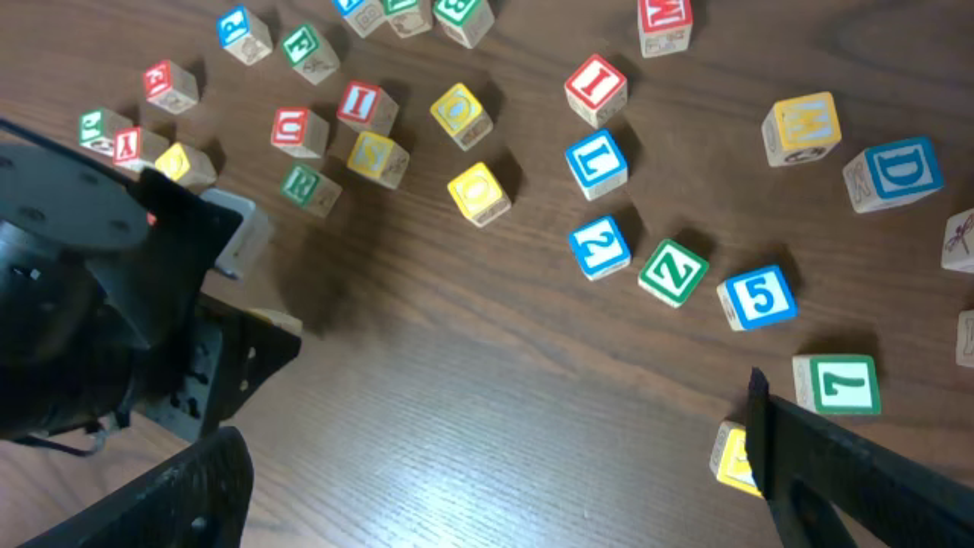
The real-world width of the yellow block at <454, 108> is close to 1.2 in.
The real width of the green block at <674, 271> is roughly 1.2 in.
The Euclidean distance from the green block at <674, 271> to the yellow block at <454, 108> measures 7.2 in.
